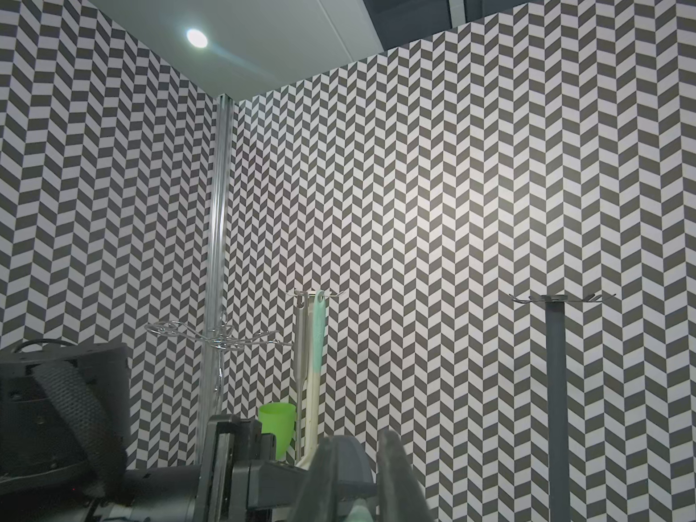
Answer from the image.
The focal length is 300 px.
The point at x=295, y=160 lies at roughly seventy-four centimetres from the camera.
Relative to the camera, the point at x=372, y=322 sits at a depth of sixty-two centimetres.
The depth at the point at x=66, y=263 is fifty-one centimetres.
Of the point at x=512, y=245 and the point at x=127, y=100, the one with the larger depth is the point at x=127, y=100.
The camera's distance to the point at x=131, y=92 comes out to sixty-two centimetres.
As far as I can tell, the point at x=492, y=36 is fifty-nine centimetres from the camera.
